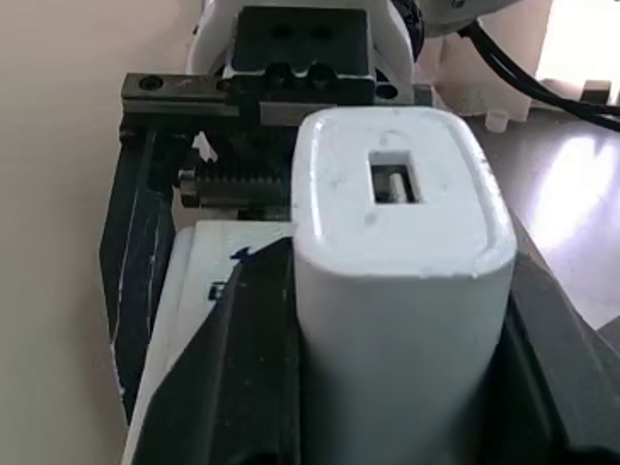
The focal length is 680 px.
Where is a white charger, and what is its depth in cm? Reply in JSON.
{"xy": [401, 312], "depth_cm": 6.5}
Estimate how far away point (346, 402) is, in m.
0.071
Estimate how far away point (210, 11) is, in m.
0.174
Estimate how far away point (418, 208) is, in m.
0.072
